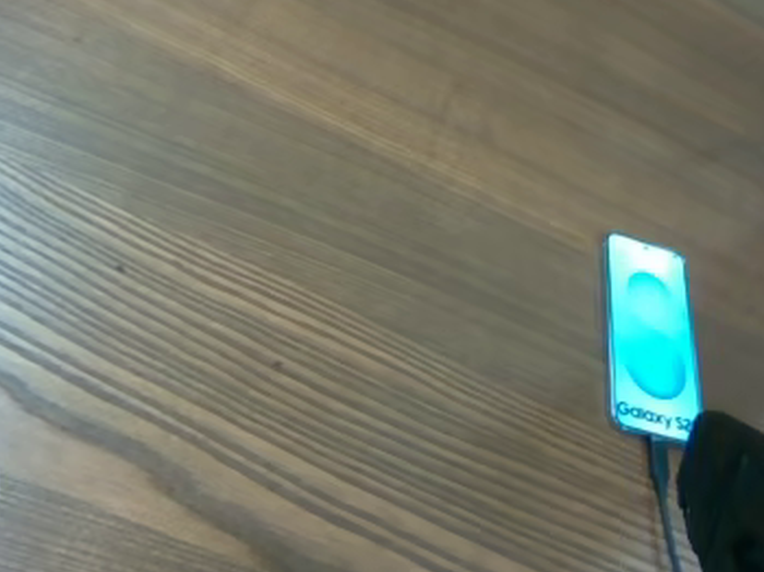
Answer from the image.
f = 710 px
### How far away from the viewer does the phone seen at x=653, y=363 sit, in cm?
roughly 48.5 centimetres

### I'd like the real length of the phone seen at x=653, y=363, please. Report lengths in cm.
roughly 13.8 centimetres

